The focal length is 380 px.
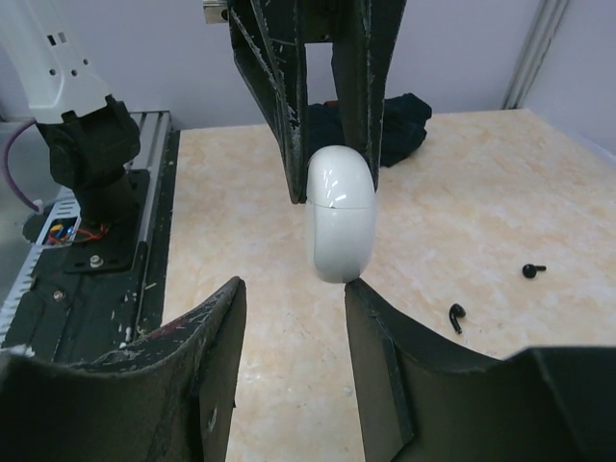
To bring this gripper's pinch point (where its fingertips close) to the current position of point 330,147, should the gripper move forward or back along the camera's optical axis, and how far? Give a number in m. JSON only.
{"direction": "back", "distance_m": 0.019}

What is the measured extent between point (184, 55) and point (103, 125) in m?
0.33

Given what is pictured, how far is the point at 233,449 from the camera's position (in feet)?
0.96

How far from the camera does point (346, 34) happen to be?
14.5 cm

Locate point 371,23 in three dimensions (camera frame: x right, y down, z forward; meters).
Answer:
(0.020, -0.067, 0.119)

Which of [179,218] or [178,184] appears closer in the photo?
[179,218]

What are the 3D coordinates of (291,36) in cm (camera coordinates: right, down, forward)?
(-0.5, -6.2, 11.7)

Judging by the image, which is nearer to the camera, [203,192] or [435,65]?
[203,192]

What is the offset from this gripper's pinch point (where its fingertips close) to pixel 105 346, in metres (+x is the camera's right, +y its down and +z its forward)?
(-0.187, 0.086, 0.203)

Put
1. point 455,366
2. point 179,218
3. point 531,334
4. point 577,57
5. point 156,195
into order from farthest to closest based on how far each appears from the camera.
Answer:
point 577,57 > point 156,195 > point 179,218 > point 531,334 > point 455,366

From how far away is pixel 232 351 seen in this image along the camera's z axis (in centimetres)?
12.0

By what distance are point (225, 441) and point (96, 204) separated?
0.41m

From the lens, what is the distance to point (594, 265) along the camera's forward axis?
1.480ft

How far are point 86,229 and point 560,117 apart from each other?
0.85 meters

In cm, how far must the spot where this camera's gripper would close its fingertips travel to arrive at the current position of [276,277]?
27.7

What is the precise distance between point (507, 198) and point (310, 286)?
336mm

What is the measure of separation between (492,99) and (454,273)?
1.879 ft

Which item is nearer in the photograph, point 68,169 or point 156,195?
point 68,169

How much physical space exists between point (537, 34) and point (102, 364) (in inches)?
36.36

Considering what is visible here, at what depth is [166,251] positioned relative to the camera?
45.5 cm

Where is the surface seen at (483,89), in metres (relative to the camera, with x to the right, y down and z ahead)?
(0.380, -0.312, 0.808)

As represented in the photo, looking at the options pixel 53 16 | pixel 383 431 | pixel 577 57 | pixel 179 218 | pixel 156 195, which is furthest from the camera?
pixel 577 57

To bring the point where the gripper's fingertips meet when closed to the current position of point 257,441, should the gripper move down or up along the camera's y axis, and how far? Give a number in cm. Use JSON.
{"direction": "down", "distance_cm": 14.5}

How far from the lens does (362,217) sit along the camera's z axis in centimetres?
11.6

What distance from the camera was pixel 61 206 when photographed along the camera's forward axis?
50.0cm

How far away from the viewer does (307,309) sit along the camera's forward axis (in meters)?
0.39

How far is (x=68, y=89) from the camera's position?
355mm
